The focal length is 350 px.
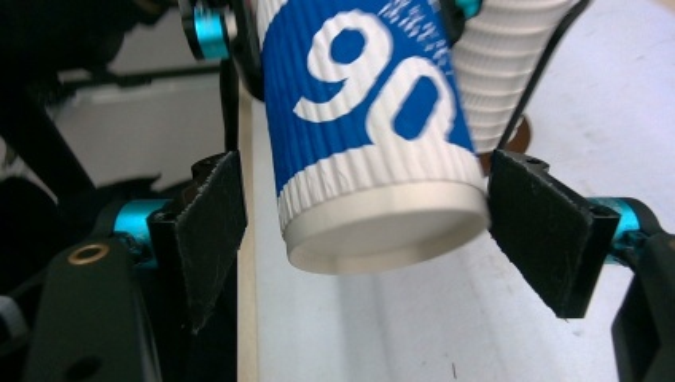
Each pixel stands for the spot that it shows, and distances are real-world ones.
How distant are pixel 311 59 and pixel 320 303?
16.6 centimetres

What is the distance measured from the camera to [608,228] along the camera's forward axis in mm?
69

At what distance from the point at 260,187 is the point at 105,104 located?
1.494 m

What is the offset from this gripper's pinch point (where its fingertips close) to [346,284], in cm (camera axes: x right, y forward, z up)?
(-0.3, 12.0, -5.6)

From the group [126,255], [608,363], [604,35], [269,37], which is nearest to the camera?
[126,255]

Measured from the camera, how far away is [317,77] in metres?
0.100

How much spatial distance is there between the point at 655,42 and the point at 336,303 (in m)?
0.451

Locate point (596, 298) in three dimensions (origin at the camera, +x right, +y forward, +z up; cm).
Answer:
(16.4, 21.7, -6.9)

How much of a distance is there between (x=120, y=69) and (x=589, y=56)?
1771 millimetres

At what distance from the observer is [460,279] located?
0.754ft

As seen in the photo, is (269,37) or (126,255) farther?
(269,37)

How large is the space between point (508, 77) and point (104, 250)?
23.5 cm

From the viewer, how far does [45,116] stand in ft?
1.234

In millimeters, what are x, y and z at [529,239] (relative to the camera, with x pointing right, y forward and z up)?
(49, 89, -13)

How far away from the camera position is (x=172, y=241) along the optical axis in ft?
0.227

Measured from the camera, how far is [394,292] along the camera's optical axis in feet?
0.744

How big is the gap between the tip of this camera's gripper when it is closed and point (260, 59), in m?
0.065

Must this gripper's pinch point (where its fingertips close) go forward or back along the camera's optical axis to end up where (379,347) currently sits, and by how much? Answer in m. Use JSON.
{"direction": "forward", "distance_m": 0.095}

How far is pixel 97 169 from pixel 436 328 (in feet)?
4.492

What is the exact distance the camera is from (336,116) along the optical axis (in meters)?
0.096

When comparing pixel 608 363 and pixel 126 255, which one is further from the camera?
pixel 608 363

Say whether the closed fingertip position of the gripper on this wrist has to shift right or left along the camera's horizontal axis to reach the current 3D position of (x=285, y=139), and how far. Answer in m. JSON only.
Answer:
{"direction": "left", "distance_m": 0.024}

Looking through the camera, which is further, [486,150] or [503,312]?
[486,150]

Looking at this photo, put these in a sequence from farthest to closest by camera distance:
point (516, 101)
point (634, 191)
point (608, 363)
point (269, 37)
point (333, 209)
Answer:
1. point (634, 191)
2. point (516, 101)
3. point (608, 363)
4. point (269, 37)
5. point (333, 209)

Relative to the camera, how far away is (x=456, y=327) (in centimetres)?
21.2

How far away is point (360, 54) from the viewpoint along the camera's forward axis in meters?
0.099

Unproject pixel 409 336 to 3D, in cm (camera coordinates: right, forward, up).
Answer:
(4.4, 21.0, -8.9)
